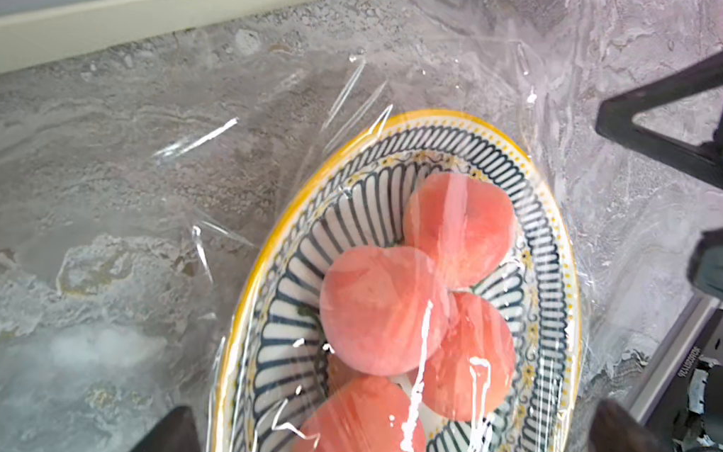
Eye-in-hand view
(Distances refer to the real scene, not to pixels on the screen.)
Measure the straight-line distance from the spot at pixel (52, 373) to the spot at pixel (350, 30).

Approx. 16.6 cm

Need depth of the spot at pixel (495, 210) from the camera.

Approx. 20.6 cm

The spot at pixel (326, 24) from the spot at pixel (495, 210), distance?

Approx. 10.9 cm

distance from camera to the spot at pixel (326, 24)?

Approx. 21.0 cm

The spot at pixel (350, 30) is less than 44 cm from camera, true?

Yes

I want to know how far the spot at pixel (52, 373) is from the camera.

Approx. 16.4 cm

what is distance of the spot at pixel (302, 356) to the camera

Approx. 20.1 cm

How far does the spot at pixel (422, 198) lie from the point of view of this shot?

Approx. 20.2 cm

